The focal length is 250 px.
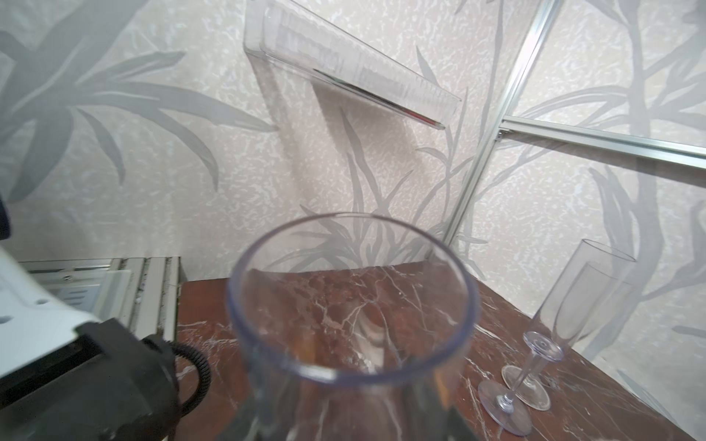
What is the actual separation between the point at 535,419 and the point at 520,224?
43.7 cm

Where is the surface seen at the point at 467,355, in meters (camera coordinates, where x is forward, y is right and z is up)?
(0.424, 0.211, -0.214)

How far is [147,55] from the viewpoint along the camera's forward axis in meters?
0.326

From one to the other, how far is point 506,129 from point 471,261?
35.6cm

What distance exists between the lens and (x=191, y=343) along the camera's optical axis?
12.46 inches

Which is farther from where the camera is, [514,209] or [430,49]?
[514,209]

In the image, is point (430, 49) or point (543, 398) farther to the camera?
point (430, 49)

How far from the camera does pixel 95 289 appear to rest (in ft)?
1.131

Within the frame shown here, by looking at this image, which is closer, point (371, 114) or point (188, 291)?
point (188, 291)

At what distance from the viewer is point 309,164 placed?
497 mm

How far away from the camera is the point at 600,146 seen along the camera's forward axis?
511mm

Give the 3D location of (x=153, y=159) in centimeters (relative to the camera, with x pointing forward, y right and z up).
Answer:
(37.5, -28.7, 8.9)

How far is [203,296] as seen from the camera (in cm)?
38.7

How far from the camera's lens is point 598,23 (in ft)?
1.749

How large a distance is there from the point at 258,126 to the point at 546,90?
684 millimetres

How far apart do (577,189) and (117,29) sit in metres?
0.854

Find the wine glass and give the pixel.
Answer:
(352, 305)

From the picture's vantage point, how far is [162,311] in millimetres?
345
